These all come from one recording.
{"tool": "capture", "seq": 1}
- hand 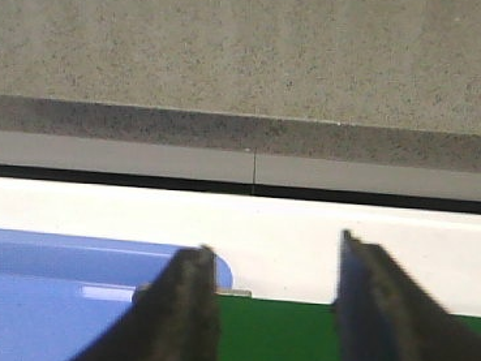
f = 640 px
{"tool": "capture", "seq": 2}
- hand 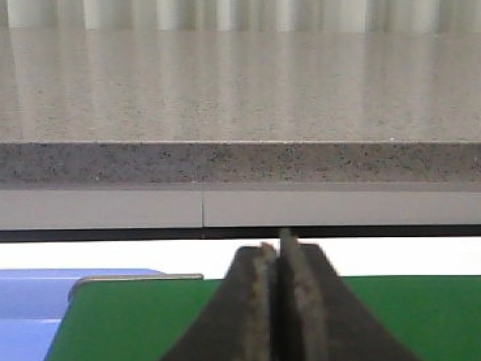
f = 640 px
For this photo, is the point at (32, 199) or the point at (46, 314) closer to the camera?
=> the point at (46, 314)
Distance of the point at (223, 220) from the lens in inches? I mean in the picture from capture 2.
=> 23.5 inches
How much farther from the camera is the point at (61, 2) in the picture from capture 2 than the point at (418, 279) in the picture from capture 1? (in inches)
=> 21.9 inches
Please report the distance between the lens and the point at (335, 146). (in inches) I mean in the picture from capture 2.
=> 22.1 inches
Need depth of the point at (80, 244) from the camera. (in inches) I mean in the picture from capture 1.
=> 20.9 inches
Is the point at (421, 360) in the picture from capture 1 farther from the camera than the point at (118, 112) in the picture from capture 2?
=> no
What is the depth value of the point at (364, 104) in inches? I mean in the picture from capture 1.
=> 23.2 inches
